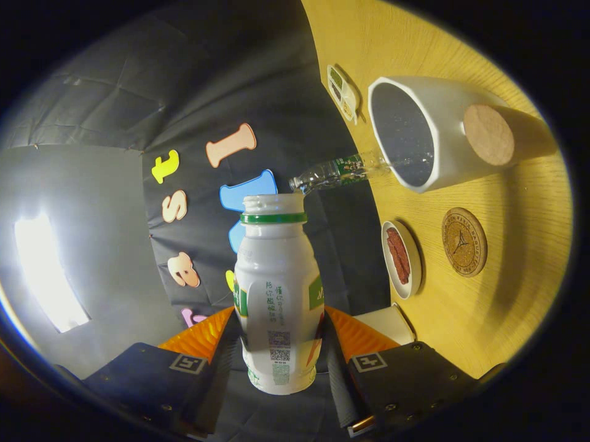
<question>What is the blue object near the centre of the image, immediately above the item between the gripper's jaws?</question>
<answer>It is a flat blue piece shaped like a letter.</answer>
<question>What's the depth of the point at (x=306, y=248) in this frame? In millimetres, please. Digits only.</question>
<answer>106</answer>
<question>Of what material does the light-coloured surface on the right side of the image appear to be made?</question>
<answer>Wood or wood-effect laminate</answer>
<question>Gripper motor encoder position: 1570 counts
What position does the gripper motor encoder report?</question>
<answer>The gripper motor encoder reports a position of 1570 counts.</answer>
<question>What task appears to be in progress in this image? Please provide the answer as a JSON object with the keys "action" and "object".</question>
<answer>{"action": "holding or moving with the gripper", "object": "white bottle"}</answer>
